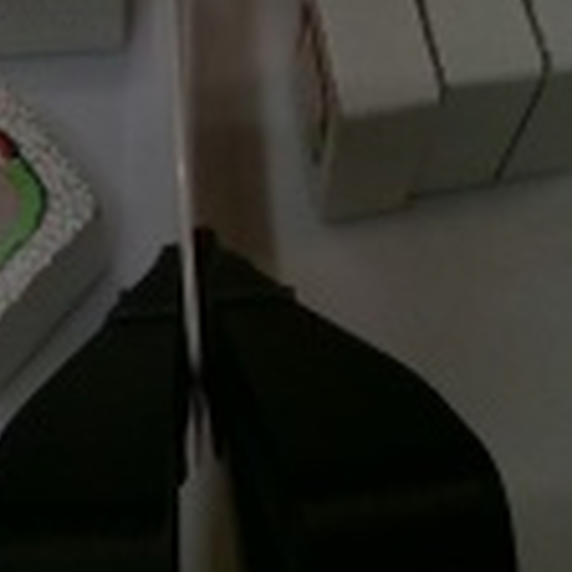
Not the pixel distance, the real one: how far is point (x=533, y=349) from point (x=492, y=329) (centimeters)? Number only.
0.9
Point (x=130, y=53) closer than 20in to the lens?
yep
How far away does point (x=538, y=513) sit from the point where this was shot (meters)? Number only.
0.185
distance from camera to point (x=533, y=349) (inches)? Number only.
7.7
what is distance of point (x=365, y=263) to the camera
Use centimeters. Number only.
19.8
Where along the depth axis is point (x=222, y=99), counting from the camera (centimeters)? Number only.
20.8
